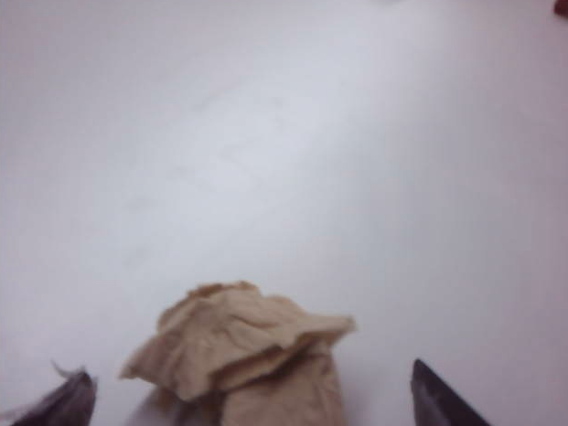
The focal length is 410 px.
Operator: Distance of the spot at pixel (266, 348) from camera < 200 mm? Return a boolean.
Robot: true
Operator: Distance of the wad near (246, 346) from camera < 240 mm? Return a boolean.
Robot: true
Operator: Distance of the spot at pixel (428, 304) from camera < 80 mm? Return a boolean.
Robot: false
Operator: Distance of the spot at pixel (344, 57) from camera < 700 mm? Return a boolean.
Robot: true
Operator: Distance of the spot at pixel (260, 365) from camera < 49 mm? Return a boolean.
Robot: false
Operator: Distance of the spot at pixel (455, 47) from camera < 500 mm? Return a boolean.
Robot: true
Operator: Need to know if the spot at pixel (313, 98) is further from the camera than the spot at pixel (433, 223). Return a boolean.
Robot: true
